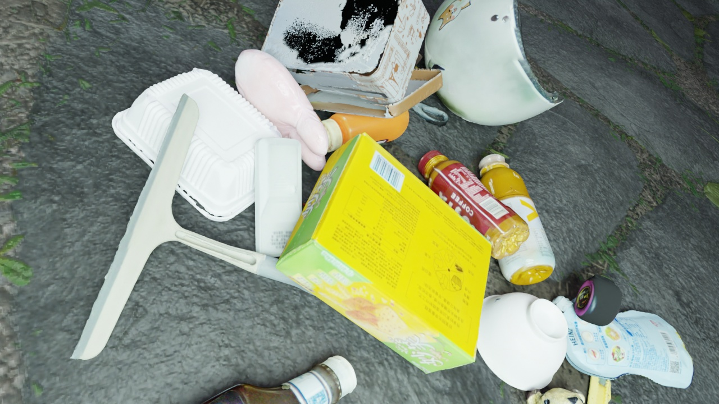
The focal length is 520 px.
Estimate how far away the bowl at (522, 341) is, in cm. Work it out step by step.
Edges: (523, 292), (523, 391)
True size ≈ 11.3 cm
Size in pixels = 391 - 292 = 99 px
Depth = focal length * true size / size in pixels = 520 * 11.3 / 99 = 59.4 cm
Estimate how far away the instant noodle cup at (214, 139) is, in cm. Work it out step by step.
Edges: (138, 96), (253, 201)
True size ≈ 17.4 cm
Size in pixels = sqrt((253 - 138)^2 + (201 - 96)^2) = 156 px
Depth = focal length * true size / size in pixels = 520 * 17.4 / 156 = 58.0 cm
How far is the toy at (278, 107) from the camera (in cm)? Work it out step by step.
Edges: (238, 56), (327, 150)
True size ≈ 15.2 cm
Size in pixels = sqrt((327 - 238)^2 + (150 - 56)^2) = 129 px
Depth = focal length * true size / size in pixels = 520 * 15.2 / 129 = 61.3 cm
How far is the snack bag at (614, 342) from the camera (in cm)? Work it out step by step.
Edges: (553, 300), (690, 384)
True size ≈ 20.5 cm
Size in pixels = sqrt((690 - 553)^2 + (384 - 300)^2) = 161 px
Depth = focal length * true size / size in pixels = 520 * 20.5 / 161 = 66.2 cm
